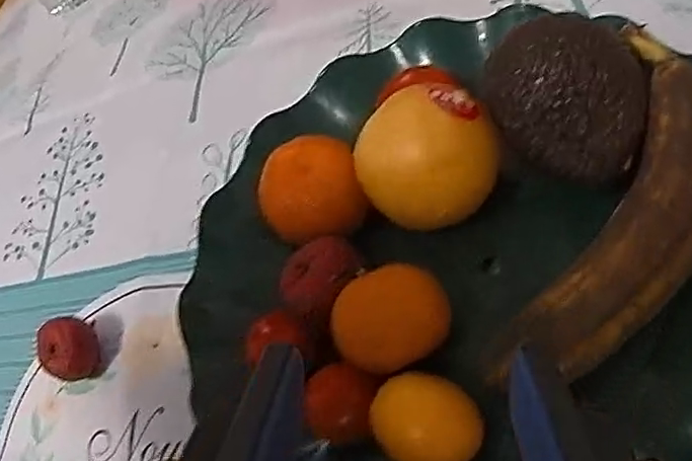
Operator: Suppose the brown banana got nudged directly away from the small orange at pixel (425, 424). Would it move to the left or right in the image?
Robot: right
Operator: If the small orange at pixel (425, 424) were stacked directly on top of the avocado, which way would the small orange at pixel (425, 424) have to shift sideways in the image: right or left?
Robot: right
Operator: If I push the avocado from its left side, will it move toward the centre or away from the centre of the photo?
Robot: away from the centre
